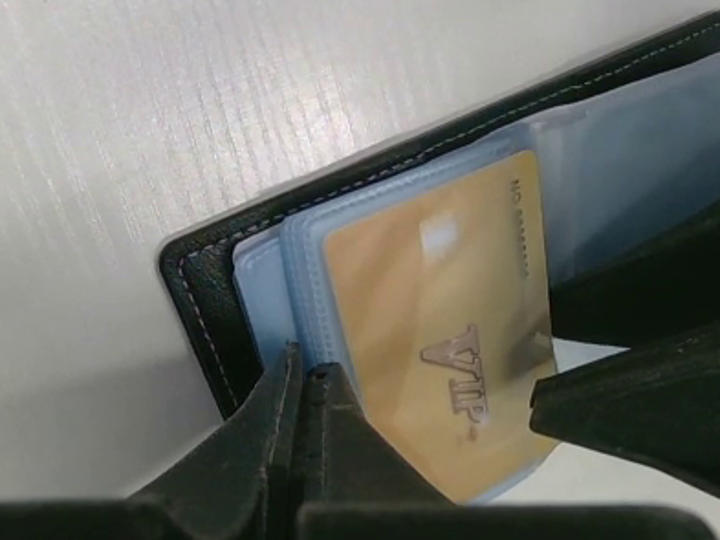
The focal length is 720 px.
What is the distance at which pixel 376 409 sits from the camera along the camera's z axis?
6.20 inches

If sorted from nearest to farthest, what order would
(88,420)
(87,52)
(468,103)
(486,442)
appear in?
(87,52), (88,420), (468,103), (486,442)

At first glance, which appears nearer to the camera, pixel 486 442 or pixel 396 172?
pixel 396 172

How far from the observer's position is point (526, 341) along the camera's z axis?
174mm

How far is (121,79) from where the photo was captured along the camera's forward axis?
120mm

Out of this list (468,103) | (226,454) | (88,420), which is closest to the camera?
(226,454)

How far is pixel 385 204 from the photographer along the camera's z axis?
14.4cm

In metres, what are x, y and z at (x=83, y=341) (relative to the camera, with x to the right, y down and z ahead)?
(-0.051, 0.013, 0.131)

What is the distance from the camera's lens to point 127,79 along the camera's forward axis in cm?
12.1

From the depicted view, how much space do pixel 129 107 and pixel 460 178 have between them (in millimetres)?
67

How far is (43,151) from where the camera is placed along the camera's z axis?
0.387 feet

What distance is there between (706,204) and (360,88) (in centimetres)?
10.4

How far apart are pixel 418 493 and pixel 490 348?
0.304ft

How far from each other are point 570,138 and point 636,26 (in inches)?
1.39

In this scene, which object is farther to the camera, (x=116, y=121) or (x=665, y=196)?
(x=665, y=196)

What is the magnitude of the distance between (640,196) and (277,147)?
0.095m

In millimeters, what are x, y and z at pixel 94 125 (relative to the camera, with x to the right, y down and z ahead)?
(-45, -24, 121)

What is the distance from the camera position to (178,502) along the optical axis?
7.6 centimetres

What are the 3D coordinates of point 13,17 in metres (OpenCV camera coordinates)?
(-0.053, -0.039, 0.110)

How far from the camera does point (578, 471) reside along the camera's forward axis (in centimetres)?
22.0

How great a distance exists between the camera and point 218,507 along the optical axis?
0.242ft

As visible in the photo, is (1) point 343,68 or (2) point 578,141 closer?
(1) point 343,68
